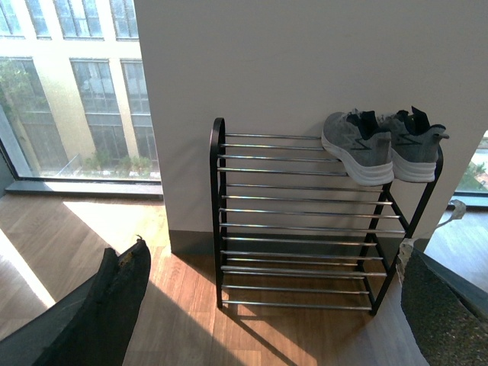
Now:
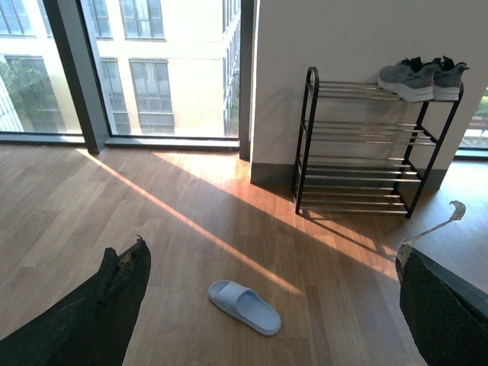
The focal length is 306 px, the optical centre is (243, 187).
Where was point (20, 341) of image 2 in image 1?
on the gripper
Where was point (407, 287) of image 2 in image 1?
on the gripper
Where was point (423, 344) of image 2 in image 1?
on the gripper
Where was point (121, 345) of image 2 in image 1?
on the gripper
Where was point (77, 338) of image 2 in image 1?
on the gripper
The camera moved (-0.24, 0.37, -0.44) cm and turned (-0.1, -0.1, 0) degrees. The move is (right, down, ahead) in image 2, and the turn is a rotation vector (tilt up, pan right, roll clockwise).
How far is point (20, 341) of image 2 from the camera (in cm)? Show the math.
Same point in image 1: it moves with the camera, so can't triangulate
Estimated depth ~ 5.8 cm
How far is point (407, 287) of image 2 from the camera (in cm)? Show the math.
Same point in image 1: it moves with the camera, so can't triangulate
Estimated depth ~ 9.2 cm
